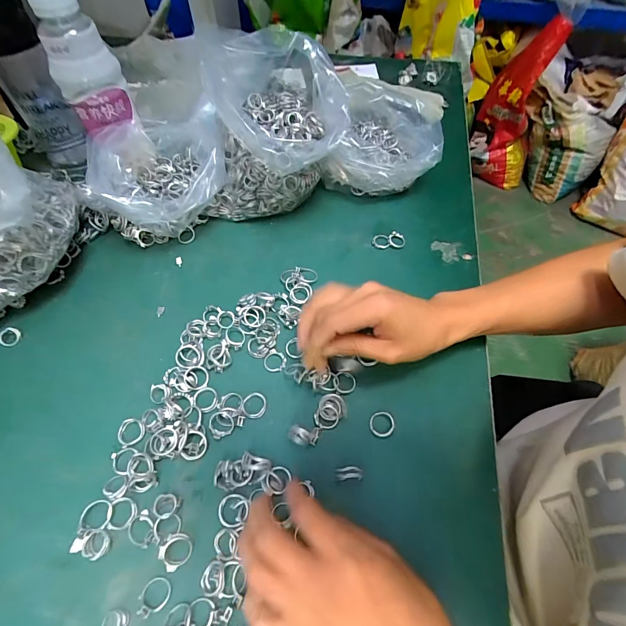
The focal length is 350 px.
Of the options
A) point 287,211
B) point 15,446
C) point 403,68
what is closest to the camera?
point 15,446

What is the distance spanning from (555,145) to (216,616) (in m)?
1.863

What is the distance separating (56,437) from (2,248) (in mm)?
171

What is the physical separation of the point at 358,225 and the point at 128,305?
0.904 ft

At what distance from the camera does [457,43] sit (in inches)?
49.93

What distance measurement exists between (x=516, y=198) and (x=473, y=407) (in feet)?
5.566

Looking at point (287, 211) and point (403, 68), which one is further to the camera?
point (403, 68)

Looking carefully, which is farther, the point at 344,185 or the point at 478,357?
the point at 344,185

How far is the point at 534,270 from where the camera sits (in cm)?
33.2

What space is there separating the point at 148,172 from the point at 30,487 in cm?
33.8

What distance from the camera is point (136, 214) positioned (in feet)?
1.180

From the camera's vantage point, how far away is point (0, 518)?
26.7 centimetres

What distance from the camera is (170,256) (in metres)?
0.403

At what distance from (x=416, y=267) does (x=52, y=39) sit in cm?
42.1

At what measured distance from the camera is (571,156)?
57.69 inches

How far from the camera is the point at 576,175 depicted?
1.517 metres

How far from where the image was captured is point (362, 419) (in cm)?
30.4

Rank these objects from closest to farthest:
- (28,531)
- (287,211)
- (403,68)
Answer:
(28,531) < (287,211) < (403,68)

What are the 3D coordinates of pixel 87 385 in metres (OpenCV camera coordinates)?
(-0.207, 0.066, 0.323)

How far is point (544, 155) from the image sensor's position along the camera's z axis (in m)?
1.513

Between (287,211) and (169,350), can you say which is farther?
(287,211)

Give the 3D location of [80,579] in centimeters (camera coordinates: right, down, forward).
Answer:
(-16.3, 18.7, 24.8)

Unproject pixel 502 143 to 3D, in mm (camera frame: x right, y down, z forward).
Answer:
(815, -728, 1511)
